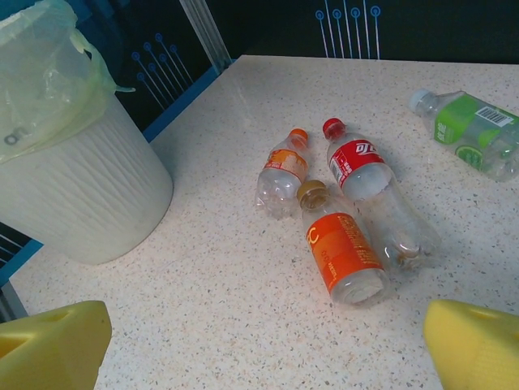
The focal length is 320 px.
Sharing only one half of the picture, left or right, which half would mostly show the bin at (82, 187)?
left
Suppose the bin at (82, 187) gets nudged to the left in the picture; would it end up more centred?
no
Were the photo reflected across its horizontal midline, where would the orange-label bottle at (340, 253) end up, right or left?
right
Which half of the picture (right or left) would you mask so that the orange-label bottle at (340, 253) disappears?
right
